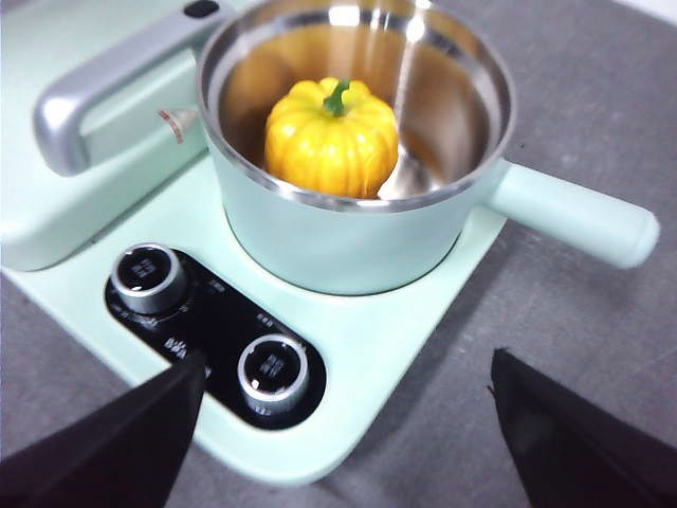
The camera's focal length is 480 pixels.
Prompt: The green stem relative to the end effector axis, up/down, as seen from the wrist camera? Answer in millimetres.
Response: 55 millimetres up

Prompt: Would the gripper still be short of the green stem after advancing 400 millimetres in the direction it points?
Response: no

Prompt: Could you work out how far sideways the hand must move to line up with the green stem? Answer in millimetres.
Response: 7 millimetres left

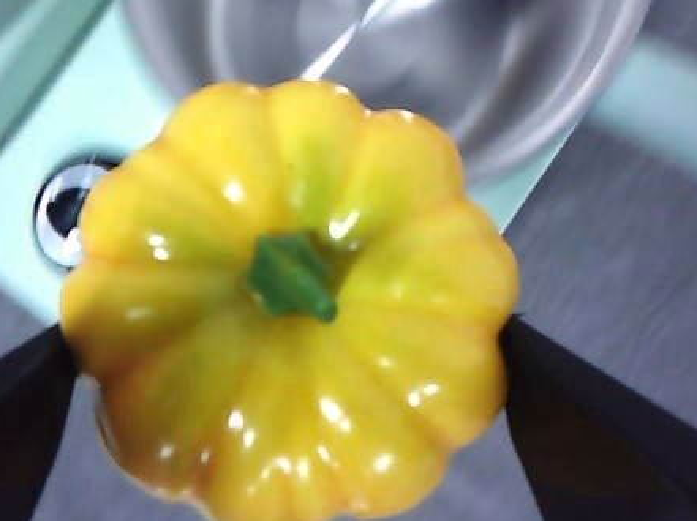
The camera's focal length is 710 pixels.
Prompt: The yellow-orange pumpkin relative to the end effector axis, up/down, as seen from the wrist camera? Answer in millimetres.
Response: 18 millimetres up

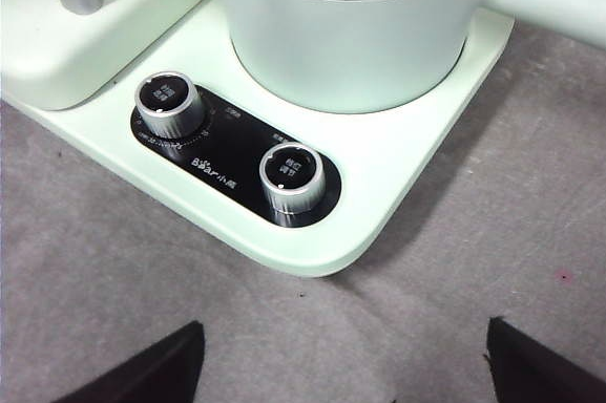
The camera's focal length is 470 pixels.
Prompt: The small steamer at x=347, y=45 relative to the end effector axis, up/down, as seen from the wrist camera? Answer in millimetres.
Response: 69 millimetres up

